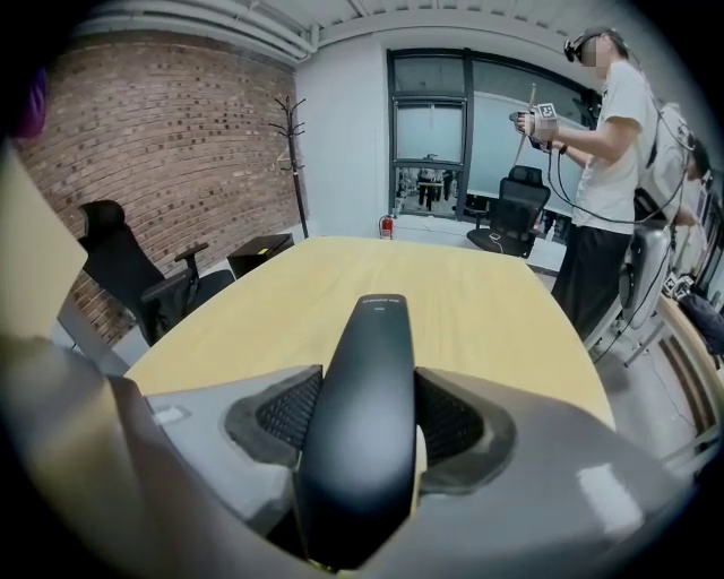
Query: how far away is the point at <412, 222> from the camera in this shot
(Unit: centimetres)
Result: approx. 190.9 cm
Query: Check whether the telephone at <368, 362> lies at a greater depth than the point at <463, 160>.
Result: no
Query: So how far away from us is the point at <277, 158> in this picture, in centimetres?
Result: approx. 148.3 cm
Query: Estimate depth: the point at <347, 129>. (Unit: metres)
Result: approx. 1.461 m
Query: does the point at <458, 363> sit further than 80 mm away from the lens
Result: yes
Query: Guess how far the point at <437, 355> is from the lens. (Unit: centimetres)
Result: approx. 16.0 cm
